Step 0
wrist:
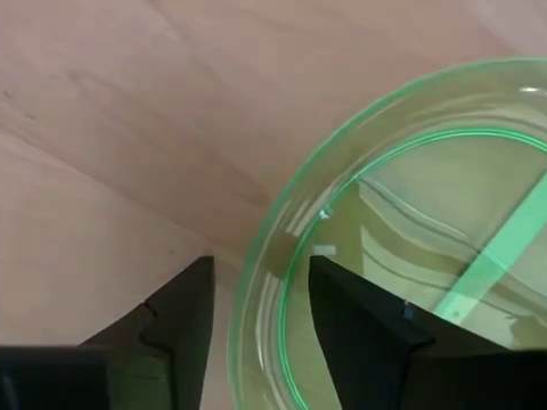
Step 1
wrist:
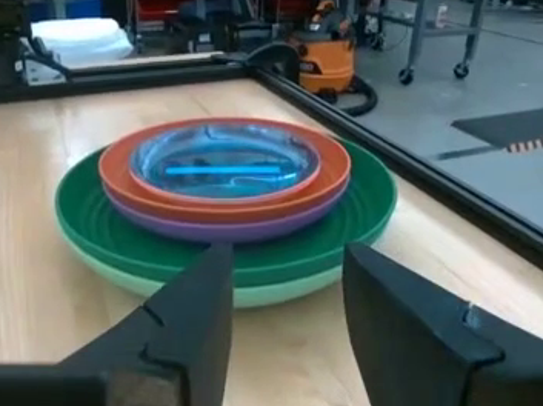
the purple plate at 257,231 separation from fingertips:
9 inches
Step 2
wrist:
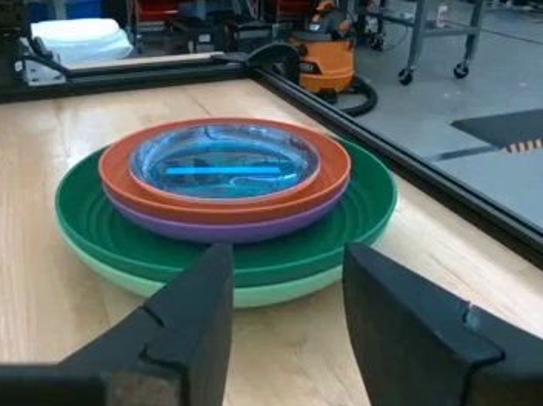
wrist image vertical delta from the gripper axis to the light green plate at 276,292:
down 4 inches
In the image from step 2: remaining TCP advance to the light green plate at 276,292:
6 inches
